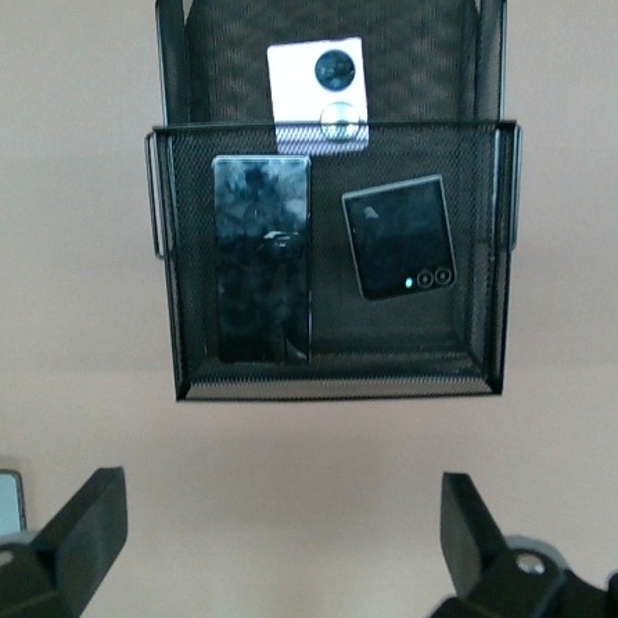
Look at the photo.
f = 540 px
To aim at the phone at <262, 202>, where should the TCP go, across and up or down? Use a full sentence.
Pointing the fingers straight at the phone at <262, 202> calls for a shift of 3.4 centimeters to the left and 9.5 centimeters up.

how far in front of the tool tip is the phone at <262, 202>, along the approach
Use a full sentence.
For the fingertips to be even with the phone at <262, 202>, the arm must advance 26.7 centimeters.

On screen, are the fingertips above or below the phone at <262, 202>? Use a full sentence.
In the picture, the fingertips are below the phone at <262, 202>.

